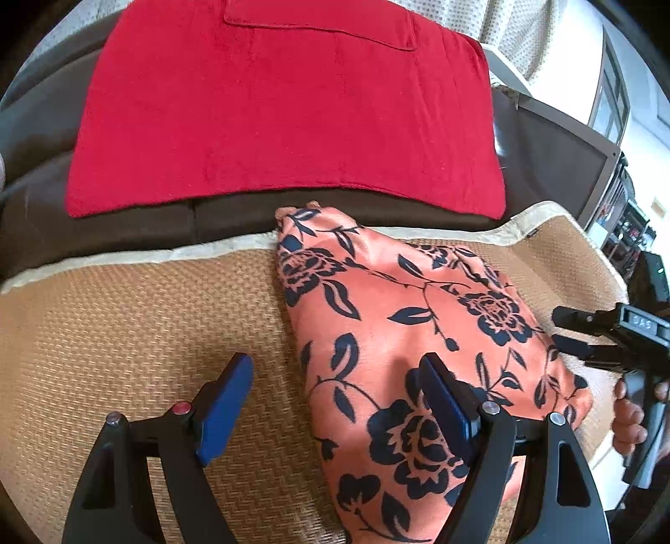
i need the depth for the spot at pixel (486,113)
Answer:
41.6 cm.
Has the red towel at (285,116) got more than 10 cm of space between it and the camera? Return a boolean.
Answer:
True
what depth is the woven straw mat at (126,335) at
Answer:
20.1 cm.
